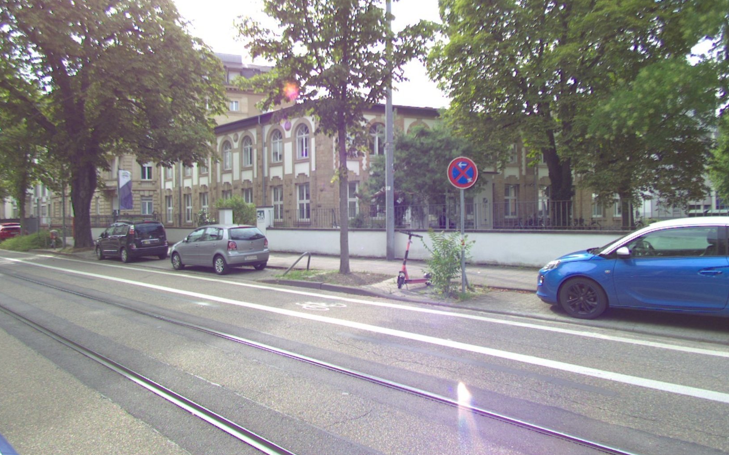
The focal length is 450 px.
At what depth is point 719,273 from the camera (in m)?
5.93

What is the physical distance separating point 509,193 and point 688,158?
1456 centimetres

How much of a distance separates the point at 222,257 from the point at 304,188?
14175mm

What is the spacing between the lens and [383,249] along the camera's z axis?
15106mm

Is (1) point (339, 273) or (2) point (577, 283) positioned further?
(1) point (339, 273)

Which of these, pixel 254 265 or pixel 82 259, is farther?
pixel 82 259

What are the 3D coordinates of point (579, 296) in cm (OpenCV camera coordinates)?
(321, 100, 689)

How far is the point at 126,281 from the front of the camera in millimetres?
11217

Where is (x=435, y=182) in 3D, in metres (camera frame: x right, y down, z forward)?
(3.16, -2.00, 20.24)

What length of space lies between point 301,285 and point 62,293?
205 inches

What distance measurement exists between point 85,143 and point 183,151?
601 cm

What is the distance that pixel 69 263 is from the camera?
17713 millimetres

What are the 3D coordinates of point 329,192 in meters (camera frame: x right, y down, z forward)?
(-2.05, -1.93, 25.25)

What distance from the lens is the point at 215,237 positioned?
13301mm

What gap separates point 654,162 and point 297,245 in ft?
44.6

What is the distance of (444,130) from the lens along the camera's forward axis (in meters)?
20.7

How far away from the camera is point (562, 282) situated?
23.1 ft

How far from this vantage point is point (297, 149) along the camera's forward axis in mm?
26922

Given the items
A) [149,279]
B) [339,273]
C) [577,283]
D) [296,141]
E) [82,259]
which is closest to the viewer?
[577,283]

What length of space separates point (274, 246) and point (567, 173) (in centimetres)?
1406

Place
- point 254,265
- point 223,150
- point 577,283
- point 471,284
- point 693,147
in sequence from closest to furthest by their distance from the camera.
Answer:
point 577,283, point 471,284, point 254,265, point 693,147, point 223,150

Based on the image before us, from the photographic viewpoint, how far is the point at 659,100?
14.7 metres

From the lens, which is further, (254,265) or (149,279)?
(254,265)
